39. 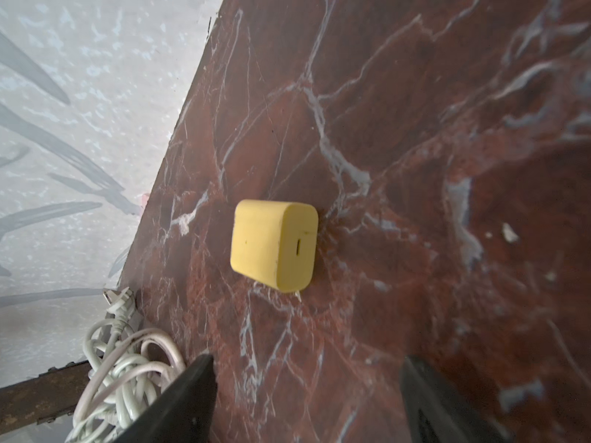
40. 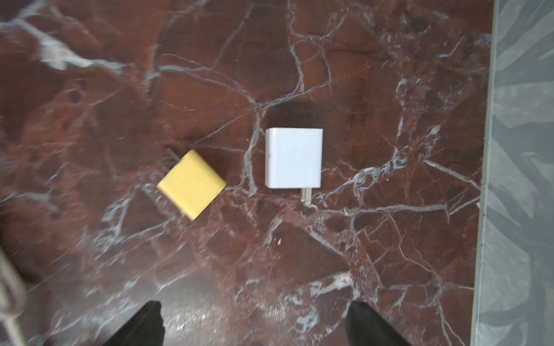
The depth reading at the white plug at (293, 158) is 0.207m.
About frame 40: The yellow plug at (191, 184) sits 0.189m from the camera.
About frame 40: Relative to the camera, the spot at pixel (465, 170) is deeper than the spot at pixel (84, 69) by 0.101m.
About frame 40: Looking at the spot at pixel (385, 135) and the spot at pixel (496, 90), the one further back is the spot at pixel (496, 90).
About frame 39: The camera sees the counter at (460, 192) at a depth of 0.091m.
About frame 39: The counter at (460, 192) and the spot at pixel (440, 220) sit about 0.012m from each other.
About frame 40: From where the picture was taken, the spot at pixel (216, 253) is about 0.226m away.
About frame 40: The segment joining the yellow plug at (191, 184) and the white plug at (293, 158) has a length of 0.092m.
